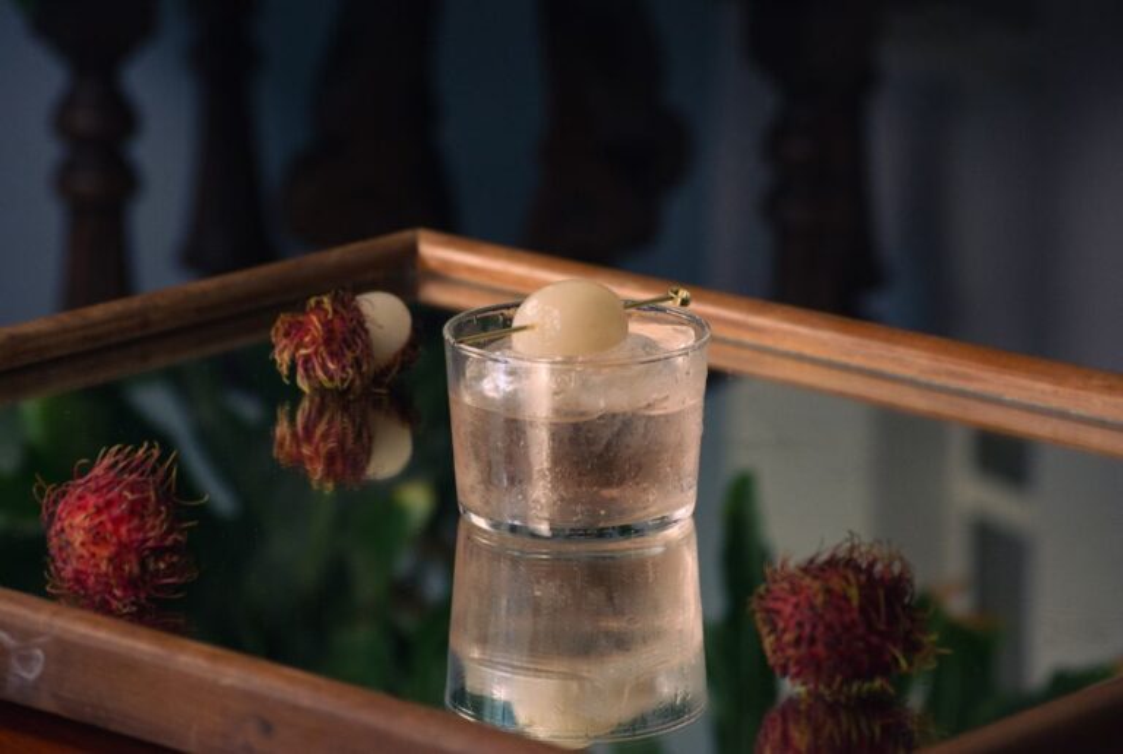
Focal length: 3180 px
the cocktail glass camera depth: 0.983 m
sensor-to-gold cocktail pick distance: 1.059 m
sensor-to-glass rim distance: 0.986 m
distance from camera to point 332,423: 1.133 m
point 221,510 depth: 1.027 m
